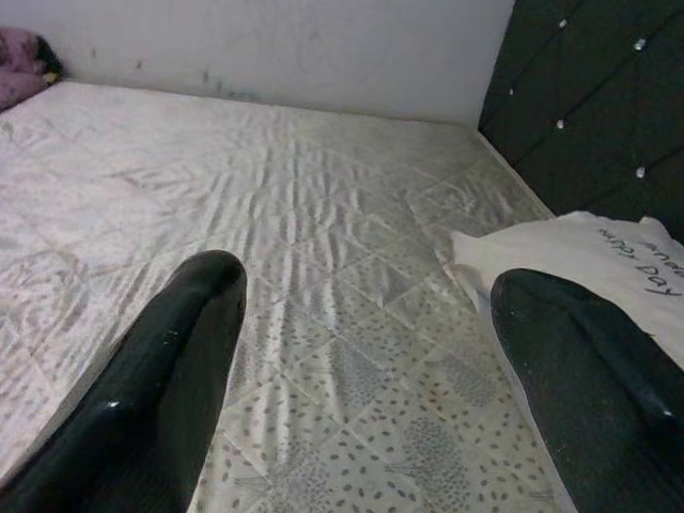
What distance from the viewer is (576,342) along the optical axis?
0.239ft

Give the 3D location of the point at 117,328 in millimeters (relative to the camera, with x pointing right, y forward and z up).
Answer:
(-286, 540, -92)

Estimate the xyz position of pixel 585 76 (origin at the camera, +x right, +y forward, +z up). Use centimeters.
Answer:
(50.2, 89.4, 37.5)

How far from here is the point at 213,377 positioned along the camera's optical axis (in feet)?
0.270

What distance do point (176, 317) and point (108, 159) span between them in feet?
3.182

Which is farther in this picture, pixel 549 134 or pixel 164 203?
pixel 549 134

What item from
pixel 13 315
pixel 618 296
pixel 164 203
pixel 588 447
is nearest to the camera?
pixel 588 447

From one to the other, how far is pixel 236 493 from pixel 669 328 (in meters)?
0.455

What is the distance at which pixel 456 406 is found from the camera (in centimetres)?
52.1

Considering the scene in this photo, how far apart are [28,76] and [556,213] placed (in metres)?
1.362

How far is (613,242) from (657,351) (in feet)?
1.941

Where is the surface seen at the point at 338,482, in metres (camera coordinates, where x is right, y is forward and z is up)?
(-0.006, 0.425, -0.225)

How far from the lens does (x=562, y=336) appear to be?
0.253 feet

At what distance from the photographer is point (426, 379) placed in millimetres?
547

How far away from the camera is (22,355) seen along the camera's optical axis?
1.614 ft

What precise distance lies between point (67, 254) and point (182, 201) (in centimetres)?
22.1

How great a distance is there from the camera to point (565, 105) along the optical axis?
94.8 cm

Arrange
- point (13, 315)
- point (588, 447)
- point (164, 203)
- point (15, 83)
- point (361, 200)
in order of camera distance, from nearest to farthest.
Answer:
1. point (588, 447)
2. point (13, 315)
3. point (164, 203)
4. point (361, 200)
5. point (15, 83)

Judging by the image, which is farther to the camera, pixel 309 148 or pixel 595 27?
pixel 309 148

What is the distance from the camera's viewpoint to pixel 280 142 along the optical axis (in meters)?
1.091

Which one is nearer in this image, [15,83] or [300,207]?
[300,207]

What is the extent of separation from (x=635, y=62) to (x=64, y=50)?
1412 mm

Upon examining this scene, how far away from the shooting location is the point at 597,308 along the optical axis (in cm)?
7.5
